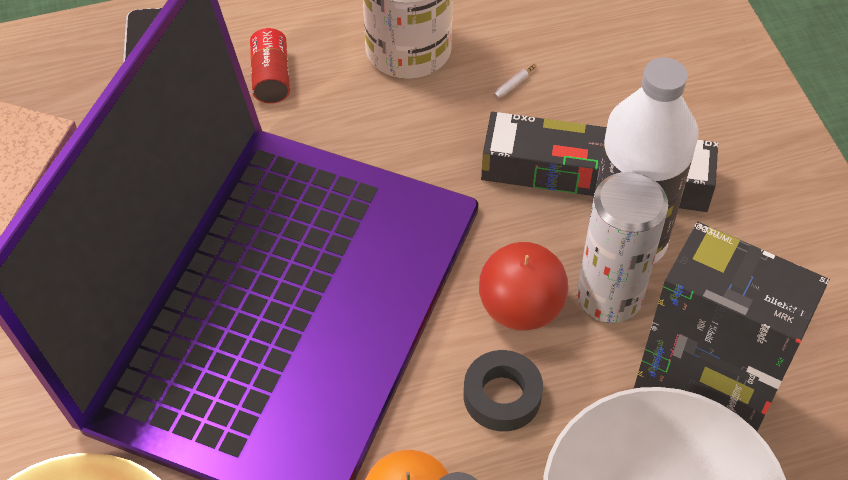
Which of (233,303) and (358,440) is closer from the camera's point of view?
(358,440)

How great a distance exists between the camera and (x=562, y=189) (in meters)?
1.08

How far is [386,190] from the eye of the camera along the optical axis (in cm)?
107.0

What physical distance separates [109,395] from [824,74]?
1.43 metres

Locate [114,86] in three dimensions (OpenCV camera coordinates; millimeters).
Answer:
(-215, -107, 890)

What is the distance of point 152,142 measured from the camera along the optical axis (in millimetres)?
949

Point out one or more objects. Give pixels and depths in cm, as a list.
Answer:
- plug (513, 82): 114.3 cm
- can (621, 246): 91.9 cm

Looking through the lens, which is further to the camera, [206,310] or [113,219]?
[206,310]

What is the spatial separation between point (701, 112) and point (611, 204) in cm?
26.4

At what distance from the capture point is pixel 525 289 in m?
0.96

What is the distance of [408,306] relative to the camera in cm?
100.6

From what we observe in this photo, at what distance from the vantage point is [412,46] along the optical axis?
1.11 m

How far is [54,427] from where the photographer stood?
0.96 metres

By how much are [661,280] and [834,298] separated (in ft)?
0.45

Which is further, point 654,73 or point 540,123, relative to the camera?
point 540,123

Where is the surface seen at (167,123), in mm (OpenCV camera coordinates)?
(-193, -87, 962)

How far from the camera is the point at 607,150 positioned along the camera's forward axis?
952 millimetres

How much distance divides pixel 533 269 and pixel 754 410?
0.19 m
